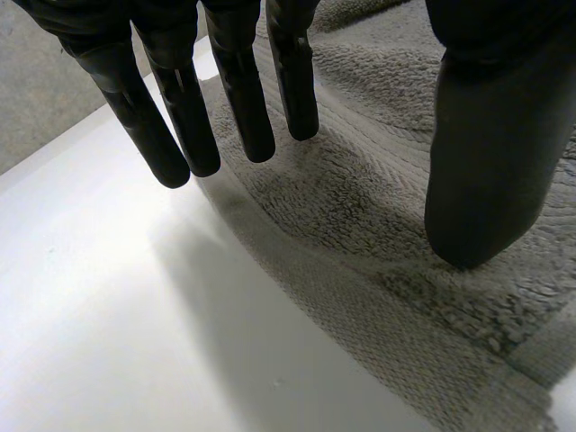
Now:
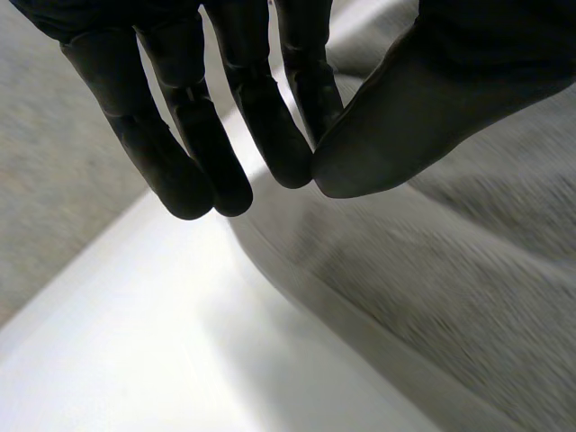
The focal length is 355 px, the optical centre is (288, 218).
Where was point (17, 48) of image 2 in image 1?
out of view
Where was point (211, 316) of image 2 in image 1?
[145, 189]
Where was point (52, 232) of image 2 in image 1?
[14, 117]
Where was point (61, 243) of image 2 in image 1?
[24, 131]
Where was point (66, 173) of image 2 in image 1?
[32, 55]
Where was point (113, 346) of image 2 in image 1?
[52, 215]
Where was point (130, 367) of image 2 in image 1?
[62, 231]
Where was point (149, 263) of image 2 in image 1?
[104, 150]
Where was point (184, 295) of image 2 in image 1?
[126, 174]
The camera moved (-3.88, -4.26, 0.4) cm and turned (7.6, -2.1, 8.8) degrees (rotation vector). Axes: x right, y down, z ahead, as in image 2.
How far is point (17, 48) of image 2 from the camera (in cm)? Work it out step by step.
Match in image 1: out of view, so can't triangulate
Depth ≈ 53.0 cm
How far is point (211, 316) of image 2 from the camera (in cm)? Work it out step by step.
Match in image 1: (145, 189)
Lens distortion: small
Corrected for the turn = (145, 189) rotated by (-7.6, 2.1, -8.8) degrees = (160, 257)
Shift in y = 257 − 316 = -59 px
Pixels from centre = 257 − 218 = 39 px
Depth = (focal length × move down − pixels from centre × move ahead) ÷ shift = (355 × (-4.26) − 39 × 0.4) ÷ (-59) = (-1512.3 − 15.6) ÷ (-59) = -1527.9 ÷ (-59) = 25.9 cm
